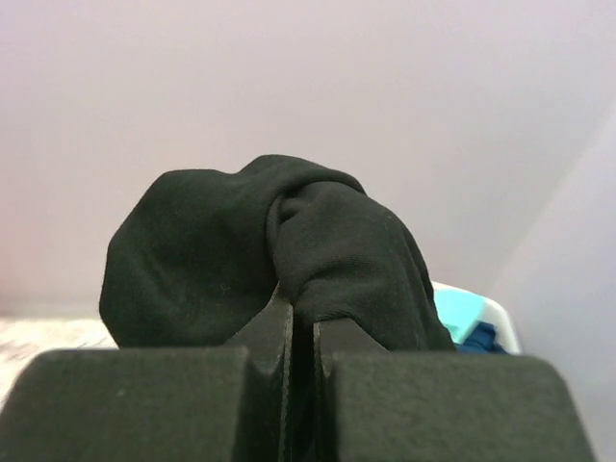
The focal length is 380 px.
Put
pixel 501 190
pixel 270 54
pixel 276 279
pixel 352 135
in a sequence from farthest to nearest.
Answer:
pixel 501 190
pixel 352 135
pixel 270 54
pixel 276 279

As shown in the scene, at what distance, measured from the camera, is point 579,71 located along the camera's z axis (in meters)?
0.478

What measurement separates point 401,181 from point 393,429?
55.3cm

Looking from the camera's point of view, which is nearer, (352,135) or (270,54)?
(270,54)

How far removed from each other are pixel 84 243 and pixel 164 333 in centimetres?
53.4

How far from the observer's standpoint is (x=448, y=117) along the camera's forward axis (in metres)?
0.501

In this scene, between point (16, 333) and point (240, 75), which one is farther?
point (16, 333)

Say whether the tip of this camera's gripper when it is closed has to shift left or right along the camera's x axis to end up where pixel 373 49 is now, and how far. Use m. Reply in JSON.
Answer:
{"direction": "right", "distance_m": 0.078}

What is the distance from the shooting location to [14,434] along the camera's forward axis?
0.098 feet

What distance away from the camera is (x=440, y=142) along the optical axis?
1.718 feet

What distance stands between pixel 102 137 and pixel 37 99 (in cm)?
7.6

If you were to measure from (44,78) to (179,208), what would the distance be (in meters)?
0.423

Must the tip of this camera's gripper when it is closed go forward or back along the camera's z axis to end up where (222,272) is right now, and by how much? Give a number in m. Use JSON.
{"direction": "back", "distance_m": 0.020}

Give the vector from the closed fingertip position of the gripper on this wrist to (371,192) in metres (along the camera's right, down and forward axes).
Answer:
(0.095, -0.084, 0.416)

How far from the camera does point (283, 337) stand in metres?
0.085

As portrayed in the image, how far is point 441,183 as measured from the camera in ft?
1.863

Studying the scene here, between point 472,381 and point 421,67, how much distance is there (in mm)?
492

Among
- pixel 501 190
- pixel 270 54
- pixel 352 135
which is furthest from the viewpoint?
pixel 501 190

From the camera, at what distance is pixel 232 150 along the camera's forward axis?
501mm

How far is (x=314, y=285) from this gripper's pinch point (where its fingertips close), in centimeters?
4.5

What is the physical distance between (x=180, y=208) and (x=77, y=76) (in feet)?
1.328

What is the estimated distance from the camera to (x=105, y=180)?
511mm

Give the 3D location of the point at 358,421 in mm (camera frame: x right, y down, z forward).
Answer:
(4, 15, 31)

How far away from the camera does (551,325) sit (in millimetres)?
592

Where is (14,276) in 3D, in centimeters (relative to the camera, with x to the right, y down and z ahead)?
(-47.3, 6.7, 60.2)

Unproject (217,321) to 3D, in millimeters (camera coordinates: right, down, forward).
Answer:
(-31, 29, 128)

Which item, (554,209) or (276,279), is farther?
(554,209)
